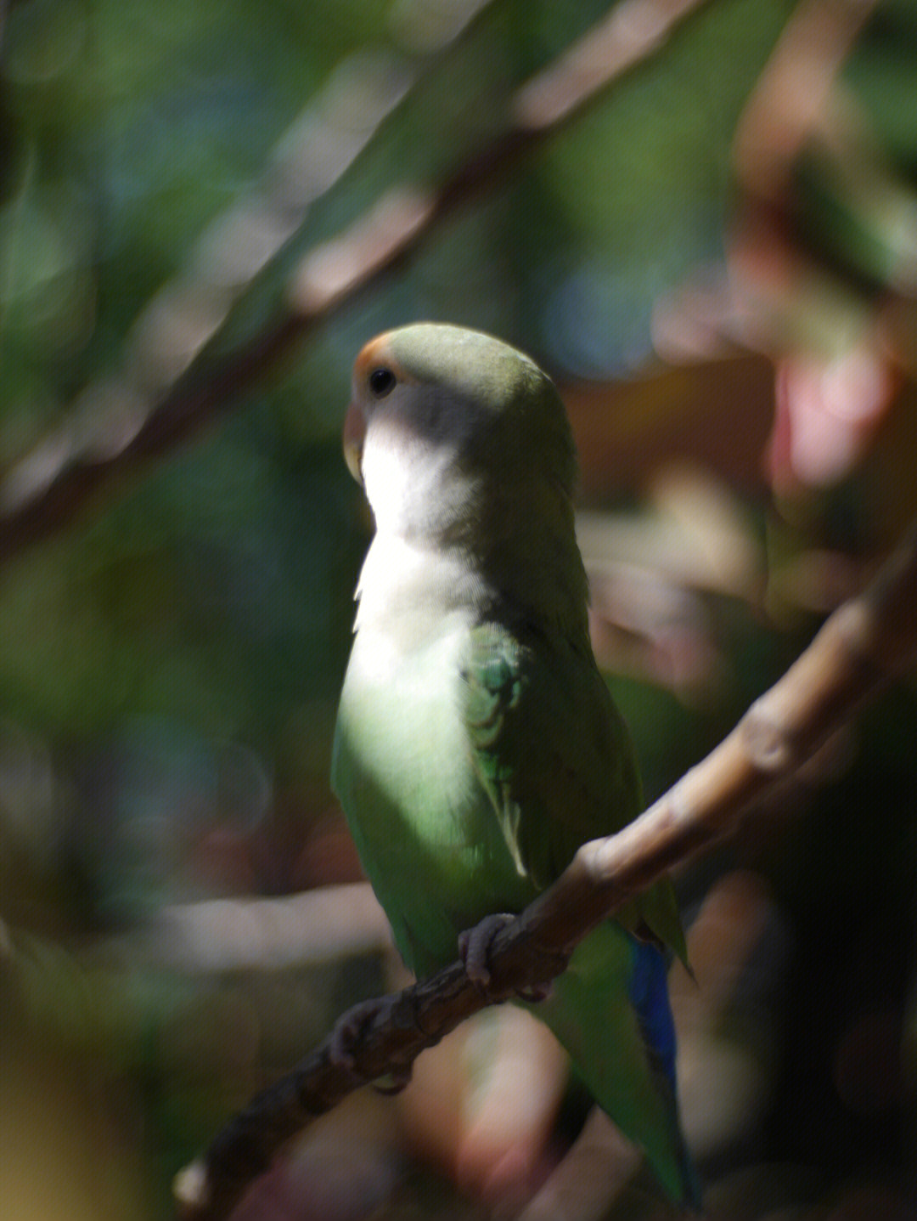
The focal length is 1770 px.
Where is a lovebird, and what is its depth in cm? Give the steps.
Pixel: (497, 709)
Opposite edges: (405, 330), (679, 1203)
Size in the image = √((679 − 405)² + (1203 − 330)²) = 915 px
True size ≈ 15.5 cm
Distance = focal length × true size ÷ size in the image = 1770 × 15.5 ÷ 915 = 30.0 cm
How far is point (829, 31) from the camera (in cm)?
39.8
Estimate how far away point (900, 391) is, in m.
0.35
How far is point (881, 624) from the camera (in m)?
0.17
